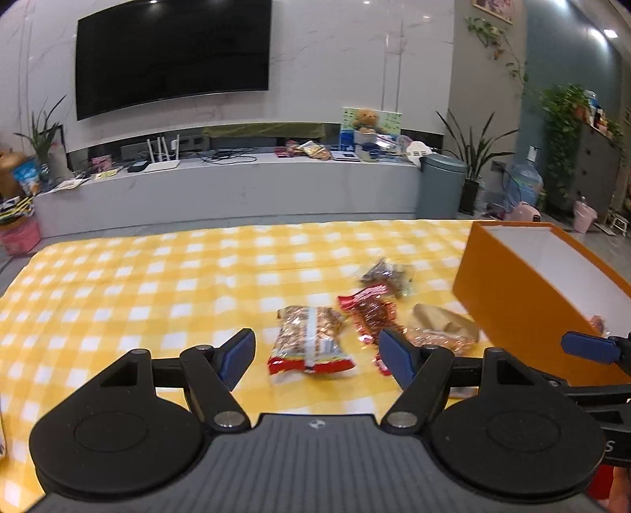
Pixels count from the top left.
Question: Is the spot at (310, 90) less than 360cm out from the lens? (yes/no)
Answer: yes

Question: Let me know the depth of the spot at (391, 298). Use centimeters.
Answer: 39cm

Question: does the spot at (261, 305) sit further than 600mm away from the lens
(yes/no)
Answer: no

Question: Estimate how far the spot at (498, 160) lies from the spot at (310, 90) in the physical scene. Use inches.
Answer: 60in

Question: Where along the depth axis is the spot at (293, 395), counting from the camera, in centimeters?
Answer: 26cm

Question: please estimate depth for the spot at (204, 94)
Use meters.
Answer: 1.32m

